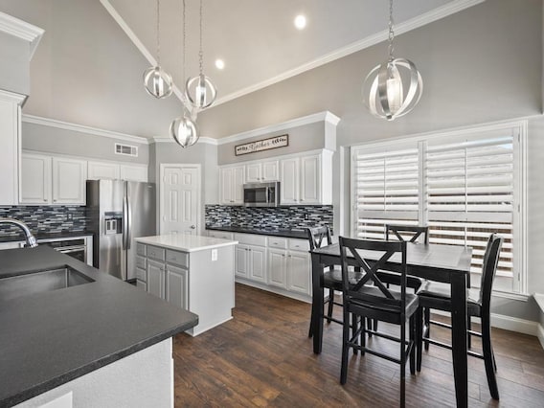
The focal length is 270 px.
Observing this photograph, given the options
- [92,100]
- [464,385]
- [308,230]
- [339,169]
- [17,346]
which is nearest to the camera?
[17,346]

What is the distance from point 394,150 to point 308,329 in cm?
257

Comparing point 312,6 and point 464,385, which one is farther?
point 312,6

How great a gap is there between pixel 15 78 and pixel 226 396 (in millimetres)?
3658

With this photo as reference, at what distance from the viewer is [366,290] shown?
2.29m

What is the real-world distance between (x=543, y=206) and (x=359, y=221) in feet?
6.34

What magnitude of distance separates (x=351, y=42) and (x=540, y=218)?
3.22 meters

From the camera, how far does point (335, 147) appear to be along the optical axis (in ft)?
13.9

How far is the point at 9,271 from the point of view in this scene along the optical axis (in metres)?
1.68

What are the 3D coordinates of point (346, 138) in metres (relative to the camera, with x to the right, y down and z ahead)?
(1.13, -1.00, 4.14)

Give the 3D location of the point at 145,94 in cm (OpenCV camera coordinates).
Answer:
(-270, -233, 571)

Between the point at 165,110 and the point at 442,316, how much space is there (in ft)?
20.6

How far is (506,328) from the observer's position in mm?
3017

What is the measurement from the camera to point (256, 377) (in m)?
2.21

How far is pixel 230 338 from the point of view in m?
2.84

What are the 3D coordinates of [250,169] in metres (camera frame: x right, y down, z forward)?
(-0.40, -0.64, 4.98)

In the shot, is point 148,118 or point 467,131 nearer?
point 467,131

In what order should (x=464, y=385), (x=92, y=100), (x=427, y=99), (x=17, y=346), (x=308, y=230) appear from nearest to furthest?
(x=17, y=346) → (x=464, y=385) → (x=308, y=230) → (x=427, y=99) → (x=92, y=100)

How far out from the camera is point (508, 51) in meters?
2.97

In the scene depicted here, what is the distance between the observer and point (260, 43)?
4.54 metres

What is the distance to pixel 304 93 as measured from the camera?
4673 mm

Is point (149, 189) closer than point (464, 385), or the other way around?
point (464, 385)

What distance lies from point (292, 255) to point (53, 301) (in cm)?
310
